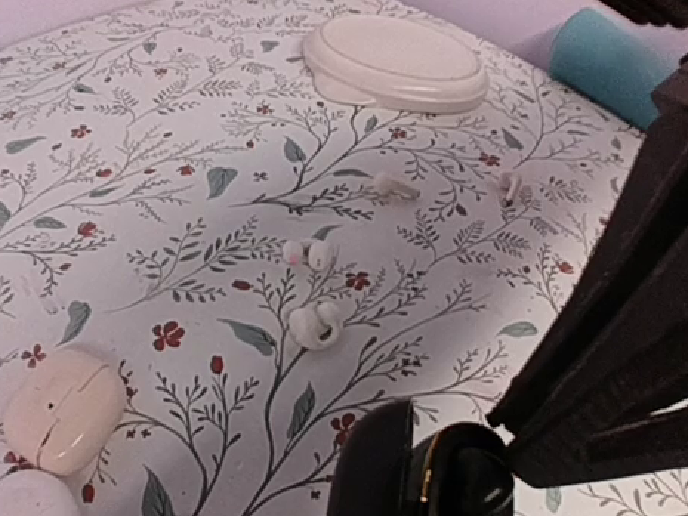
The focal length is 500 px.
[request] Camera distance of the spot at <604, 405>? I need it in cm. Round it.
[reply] The spot at <604, 405> sits about 8 centimetres away.
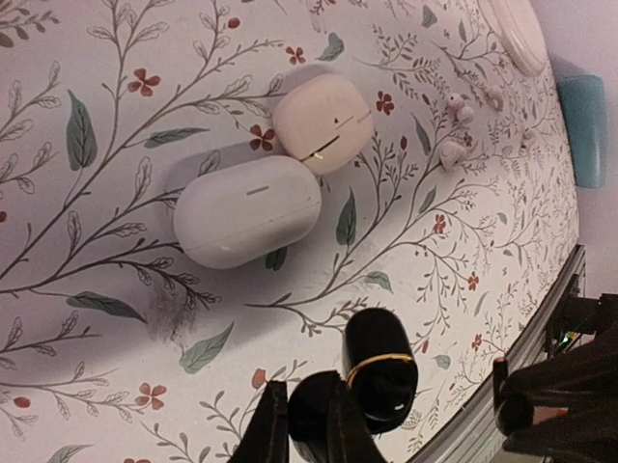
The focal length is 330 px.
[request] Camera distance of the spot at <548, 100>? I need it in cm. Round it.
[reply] The spot at <548, 100> sits about 42 centimetres away.
